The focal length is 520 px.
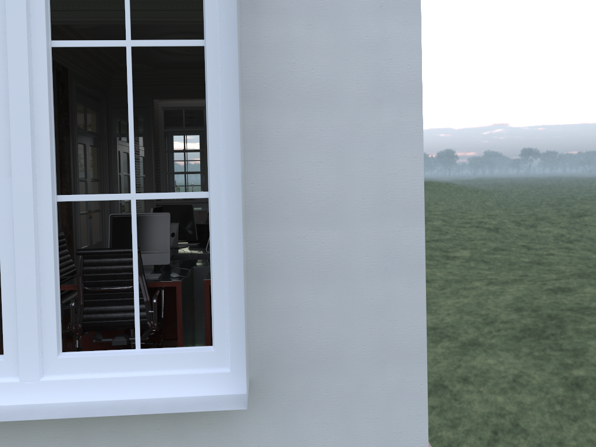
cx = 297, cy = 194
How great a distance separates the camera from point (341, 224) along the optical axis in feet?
6.57

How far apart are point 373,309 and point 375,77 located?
0.90m

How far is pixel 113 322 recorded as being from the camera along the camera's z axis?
3608mm

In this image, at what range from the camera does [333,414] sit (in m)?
2.02

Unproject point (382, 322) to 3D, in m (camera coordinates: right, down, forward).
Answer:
(0.33, 0.50, 2.02)

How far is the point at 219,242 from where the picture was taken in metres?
1.85

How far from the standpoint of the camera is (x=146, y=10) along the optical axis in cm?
414

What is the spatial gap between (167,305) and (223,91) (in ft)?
11.2

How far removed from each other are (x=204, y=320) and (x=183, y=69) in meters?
3.85

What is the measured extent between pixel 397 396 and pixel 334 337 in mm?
346

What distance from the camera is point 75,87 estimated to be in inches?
237

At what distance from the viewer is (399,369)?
6.66ft

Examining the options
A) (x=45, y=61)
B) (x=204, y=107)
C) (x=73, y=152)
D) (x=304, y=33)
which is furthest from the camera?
(x=204, y=107)

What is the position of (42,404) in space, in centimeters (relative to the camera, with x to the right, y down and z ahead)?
(-89, 74, 180)

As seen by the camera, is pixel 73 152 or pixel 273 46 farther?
pixel 73 152

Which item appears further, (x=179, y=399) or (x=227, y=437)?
(x=227, y=437)

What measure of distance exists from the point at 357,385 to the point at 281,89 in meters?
1.19

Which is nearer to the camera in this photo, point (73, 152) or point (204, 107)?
point (73, 152)

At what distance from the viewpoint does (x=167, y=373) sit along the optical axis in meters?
1.84

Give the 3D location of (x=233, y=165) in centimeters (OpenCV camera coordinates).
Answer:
(-23, -10, 183)

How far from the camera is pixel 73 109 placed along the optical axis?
19.6ft

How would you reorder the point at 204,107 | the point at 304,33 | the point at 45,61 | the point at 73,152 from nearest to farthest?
1. the point at 45,61
2. the point at 304,33
3. the point at 73,152
4. the point at 204,107

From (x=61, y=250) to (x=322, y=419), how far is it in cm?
361
